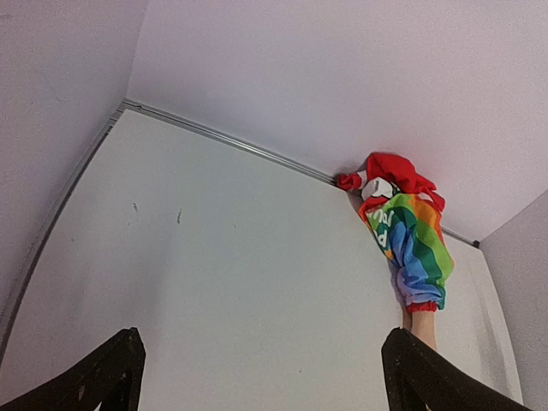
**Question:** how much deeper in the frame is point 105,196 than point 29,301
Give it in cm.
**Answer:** 12.5 cm

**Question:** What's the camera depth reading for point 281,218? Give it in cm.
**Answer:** 47.6 cm

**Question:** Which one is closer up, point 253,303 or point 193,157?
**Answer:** Point 253,303

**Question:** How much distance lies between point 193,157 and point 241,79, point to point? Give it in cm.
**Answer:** 16.3 cm

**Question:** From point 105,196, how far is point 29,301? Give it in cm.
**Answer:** 17.4 cm

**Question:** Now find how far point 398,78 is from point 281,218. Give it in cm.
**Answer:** 33.2 cm

